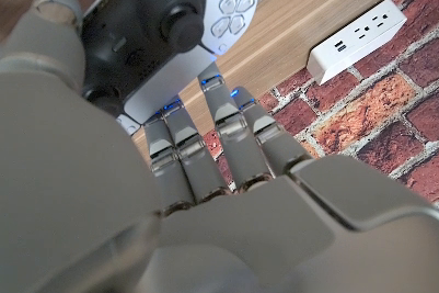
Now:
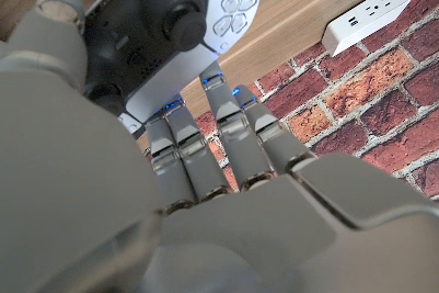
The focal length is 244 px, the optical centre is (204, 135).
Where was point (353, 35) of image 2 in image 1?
[344, 60]
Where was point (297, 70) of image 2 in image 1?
[281, 100]
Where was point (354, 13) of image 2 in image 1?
[340, 37]
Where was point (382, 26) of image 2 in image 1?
[376, 48]
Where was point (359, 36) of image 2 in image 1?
[351, 60]
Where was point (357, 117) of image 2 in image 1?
[353, 155]
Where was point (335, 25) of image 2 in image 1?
[319, 52]
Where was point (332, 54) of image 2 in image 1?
[320, 81]
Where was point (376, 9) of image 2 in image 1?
[366, 31]
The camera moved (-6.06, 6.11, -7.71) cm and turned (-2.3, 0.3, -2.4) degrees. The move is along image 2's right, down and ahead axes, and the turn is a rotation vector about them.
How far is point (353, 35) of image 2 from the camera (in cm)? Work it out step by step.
Match in image 1: (344, 60)
Lens distortion: small, but non-square pixels can throw off triangulation
Depth ≈ 47.9 cm
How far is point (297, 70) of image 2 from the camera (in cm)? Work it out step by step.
Match in image 1: (281, 100)
Lens distortion: small, but non-square pixels can throw off triangulation
Depth ≈ 57.3 cm
